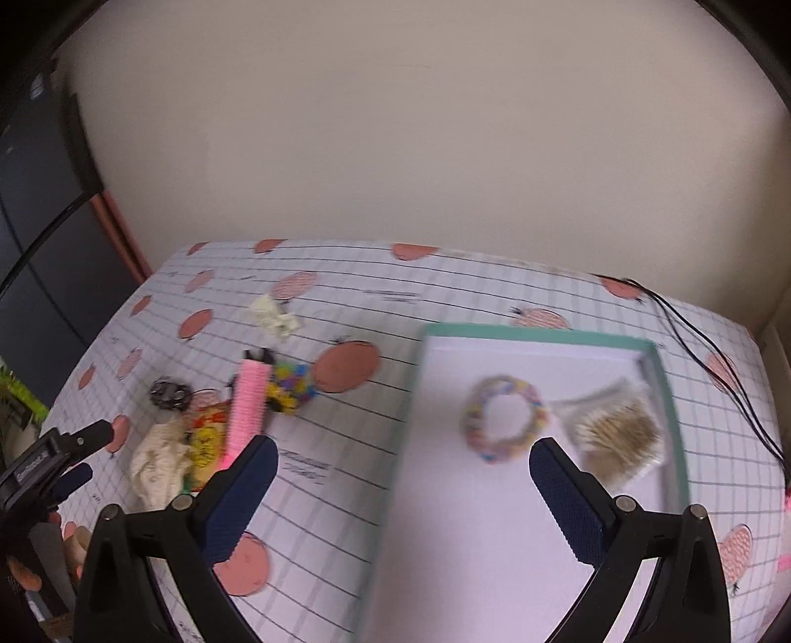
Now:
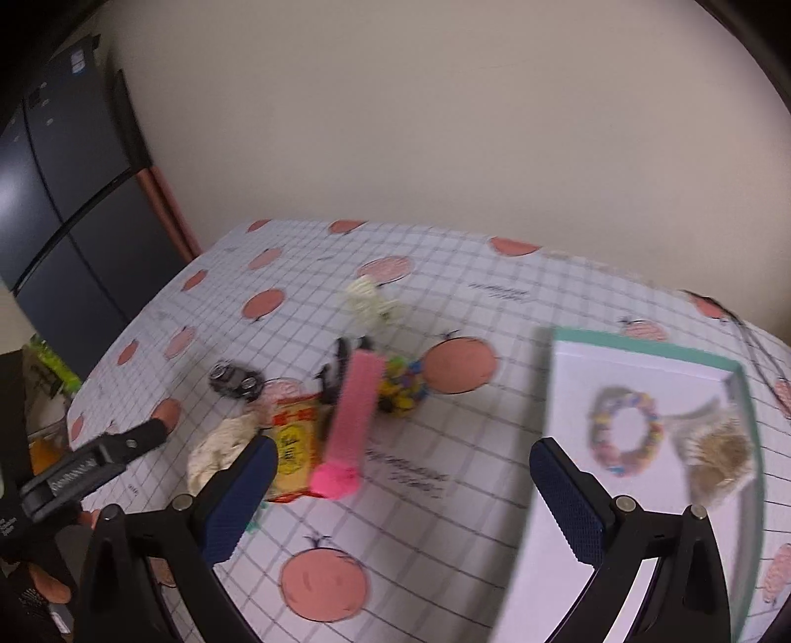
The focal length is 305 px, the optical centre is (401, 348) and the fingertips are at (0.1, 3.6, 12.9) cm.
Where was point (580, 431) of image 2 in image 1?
[452, 421]
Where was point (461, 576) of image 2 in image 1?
[341, 553]
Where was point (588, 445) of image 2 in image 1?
[460, 435]
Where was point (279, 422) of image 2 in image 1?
[198, 425]
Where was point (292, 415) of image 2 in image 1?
[207, 418]
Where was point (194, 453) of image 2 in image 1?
[134, 454]
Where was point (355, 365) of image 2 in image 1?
[246, 373]
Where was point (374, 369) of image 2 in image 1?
[263, 375]
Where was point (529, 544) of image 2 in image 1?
[390, 523]
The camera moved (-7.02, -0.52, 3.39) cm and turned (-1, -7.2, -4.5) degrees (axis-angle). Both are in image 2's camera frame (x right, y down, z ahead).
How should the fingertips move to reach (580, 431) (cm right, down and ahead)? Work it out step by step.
Match in image 1: (452, 421)
Lens distortion: too large to triangulate
Estimated depth: about 19.9 cm
Right of the camera: about 13.8 cm
Down from the camera: about 6.4 cm
From the fingertips = (right, down, depth) - fingertips = (13.8, 6.4, 19.9) - (0.1, 3.6, 12.9) = (13.7, 2.8, 7.0) cm
Is that point where the fingertips would close? no
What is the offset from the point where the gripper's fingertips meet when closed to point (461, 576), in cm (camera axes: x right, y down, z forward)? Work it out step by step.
Match in image 1: (341, 553)
Lens distortion: too large to triangulate
Estimated depth: about 15.5 cm
Right of the camera: about 4.0 cm
Down from the camera: about 14.9 cm
From the fingertips = (right, down, depth) - fingertips = (4.0, 14.9, 15.5) - (0.1, 3.6, 12.9) = (3.9, 11.3, 2.6) cm
Is that point where the fingertips would close? no
